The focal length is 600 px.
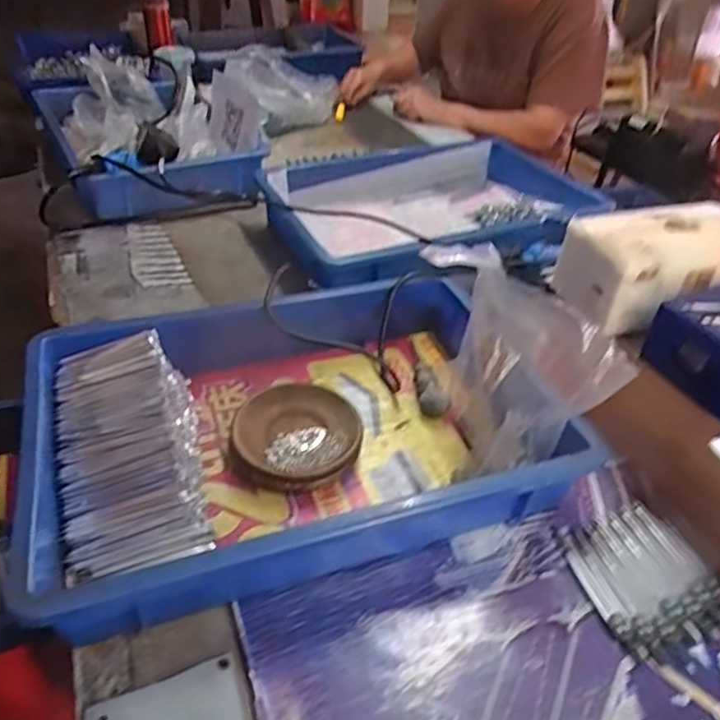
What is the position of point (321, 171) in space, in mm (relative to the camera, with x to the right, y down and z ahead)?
(-57, -280, 881)

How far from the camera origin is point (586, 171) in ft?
6.73

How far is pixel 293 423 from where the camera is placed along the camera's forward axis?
1.794 ft

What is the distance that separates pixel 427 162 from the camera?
36.80 inches

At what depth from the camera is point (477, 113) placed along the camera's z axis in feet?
3.87

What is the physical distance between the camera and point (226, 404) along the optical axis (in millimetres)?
587

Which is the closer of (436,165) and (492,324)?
(492,324)

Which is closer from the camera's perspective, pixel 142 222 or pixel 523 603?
pixel 523 603

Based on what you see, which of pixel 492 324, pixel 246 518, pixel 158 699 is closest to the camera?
pixel 158 699

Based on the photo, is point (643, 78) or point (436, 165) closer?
point (436, 165)

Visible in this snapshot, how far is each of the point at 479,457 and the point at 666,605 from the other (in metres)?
0.17

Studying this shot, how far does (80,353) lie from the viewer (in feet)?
1.78

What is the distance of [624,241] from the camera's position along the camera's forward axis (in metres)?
0.51

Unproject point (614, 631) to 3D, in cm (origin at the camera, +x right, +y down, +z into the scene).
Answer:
(18.1, 19.4, 43.9)

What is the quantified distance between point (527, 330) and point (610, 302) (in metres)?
0.08

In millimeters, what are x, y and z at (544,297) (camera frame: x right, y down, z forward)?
(151, -52, 496)

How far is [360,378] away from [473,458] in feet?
0.53

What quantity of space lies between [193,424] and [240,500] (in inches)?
3.03

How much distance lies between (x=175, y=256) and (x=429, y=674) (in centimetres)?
58.5

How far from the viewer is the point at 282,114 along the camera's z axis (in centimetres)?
115.0

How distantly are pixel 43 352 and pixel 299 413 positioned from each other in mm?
235

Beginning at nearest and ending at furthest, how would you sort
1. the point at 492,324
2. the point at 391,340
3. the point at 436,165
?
the point at 492,324 < the point at 391,340 < the point at 436,165

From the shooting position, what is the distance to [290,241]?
0.76 m
